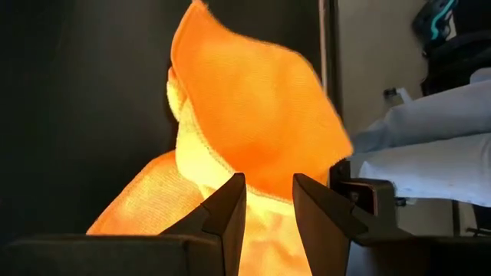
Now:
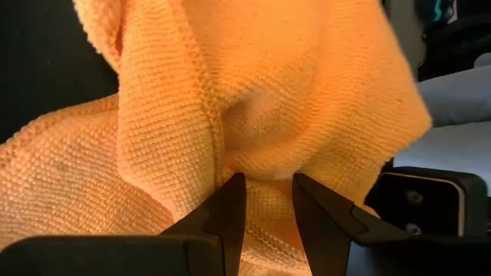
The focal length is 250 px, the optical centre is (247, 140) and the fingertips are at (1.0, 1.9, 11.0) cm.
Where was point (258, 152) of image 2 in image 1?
[255, 170]
